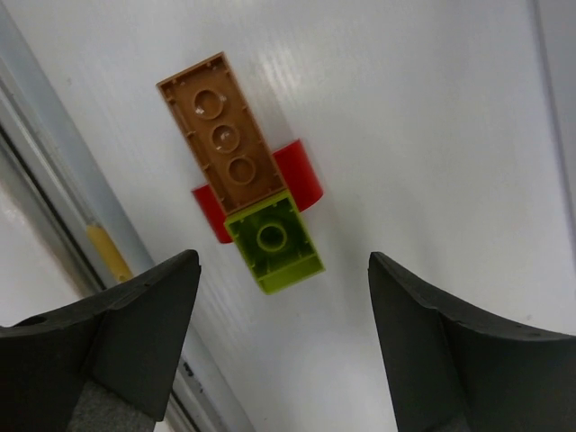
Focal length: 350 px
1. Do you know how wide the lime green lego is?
1.2 in
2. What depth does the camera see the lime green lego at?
6.3 in
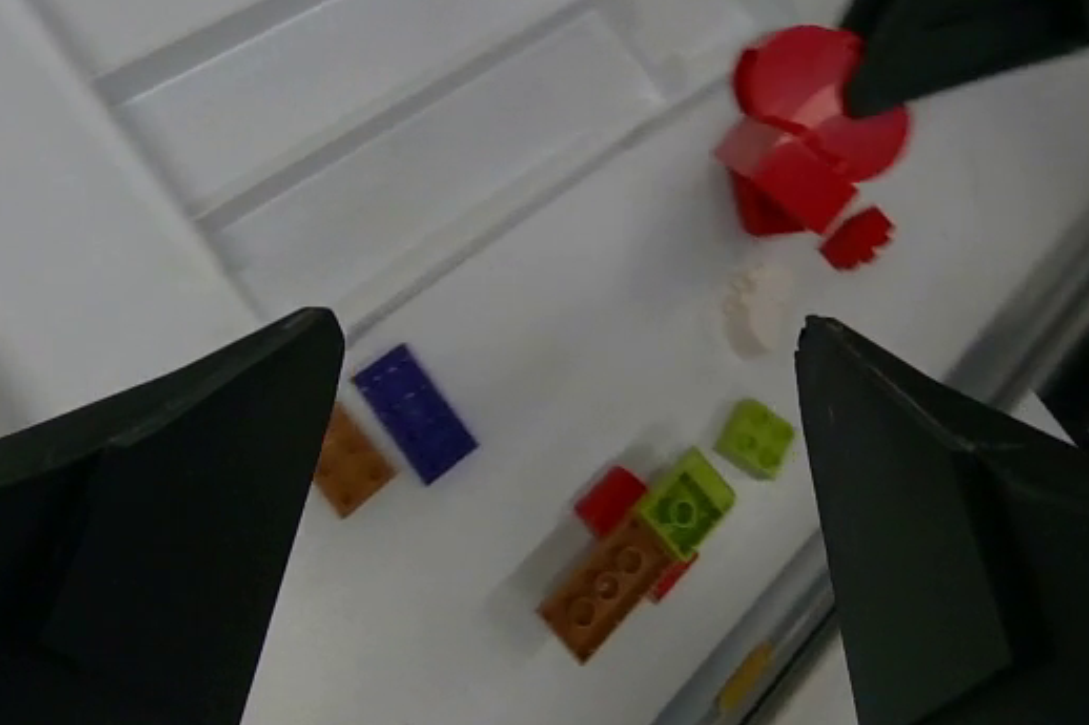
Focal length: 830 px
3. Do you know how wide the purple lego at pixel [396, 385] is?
1.2 in
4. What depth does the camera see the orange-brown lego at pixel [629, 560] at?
15.4 in
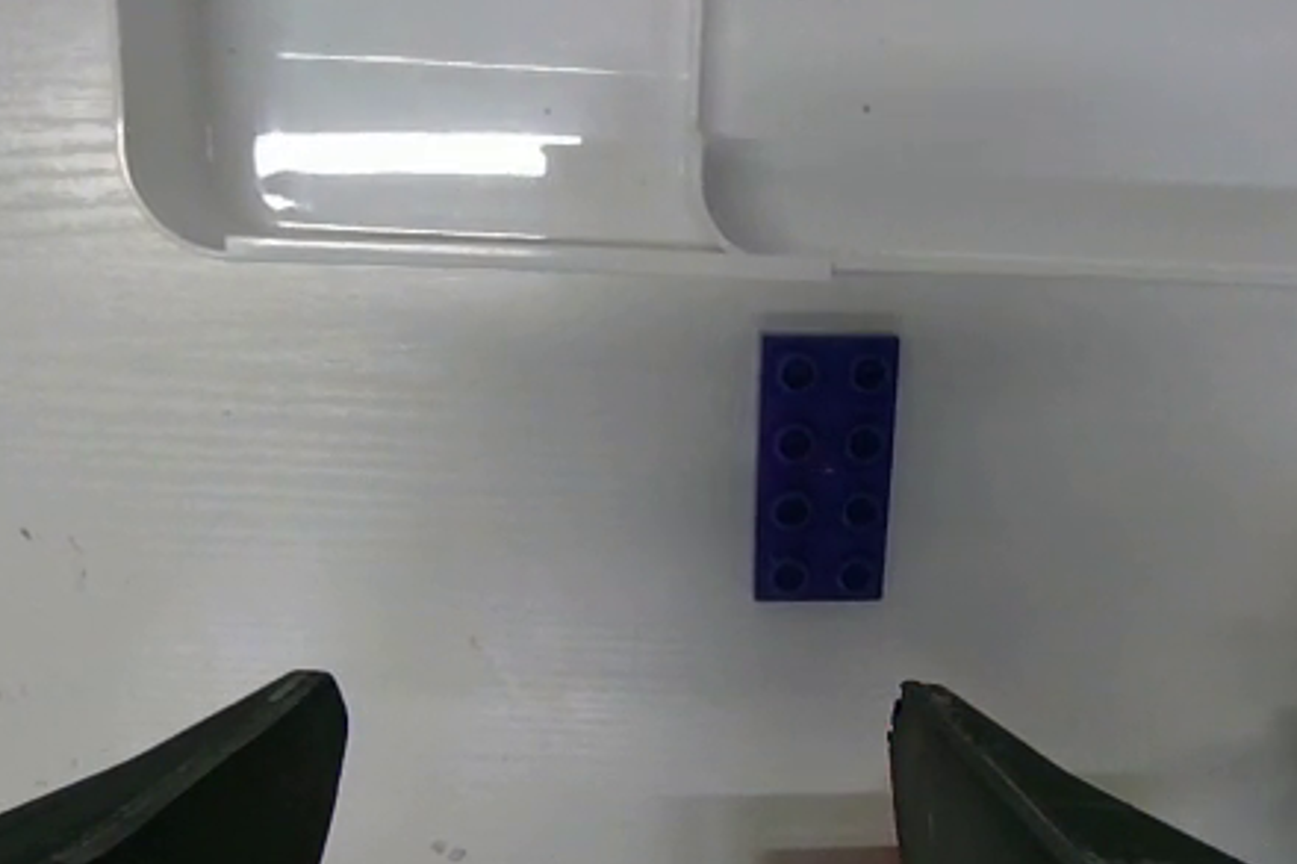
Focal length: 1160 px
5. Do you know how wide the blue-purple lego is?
1.2 in
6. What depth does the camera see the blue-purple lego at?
10.4 in
